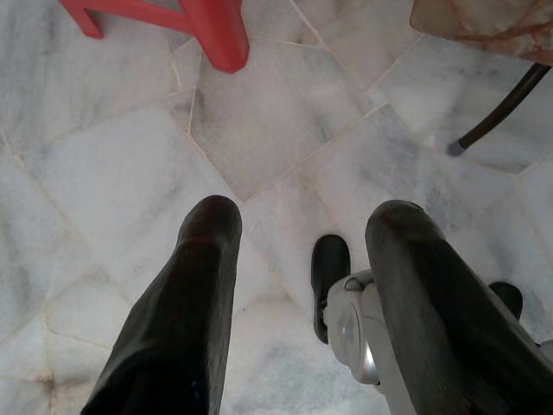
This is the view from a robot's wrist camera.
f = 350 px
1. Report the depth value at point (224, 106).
The depth is 68.4 centimetres.
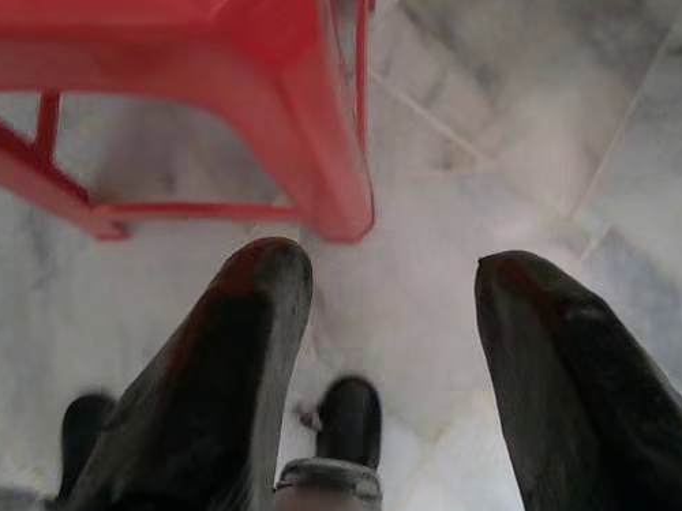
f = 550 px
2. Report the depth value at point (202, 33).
The depth is 21.2 centimetres.
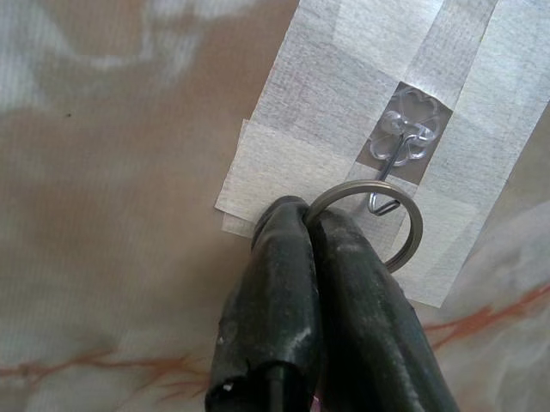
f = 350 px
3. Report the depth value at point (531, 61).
The depth is 11.1 centimetres.
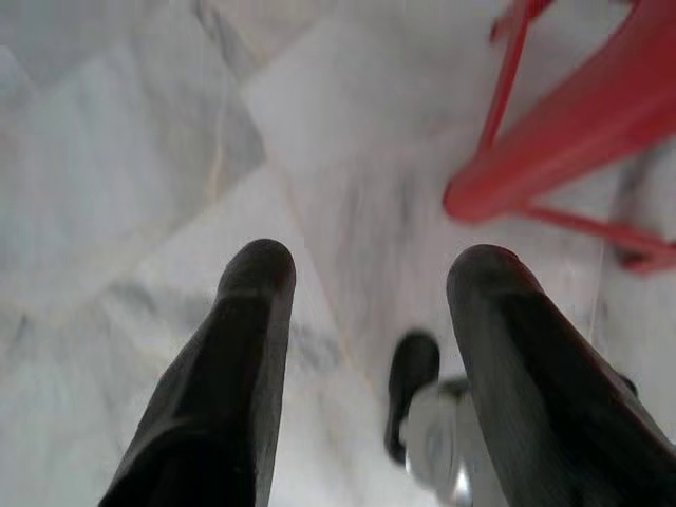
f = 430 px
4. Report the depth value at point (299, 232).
The depth is 69.6 centimetres.
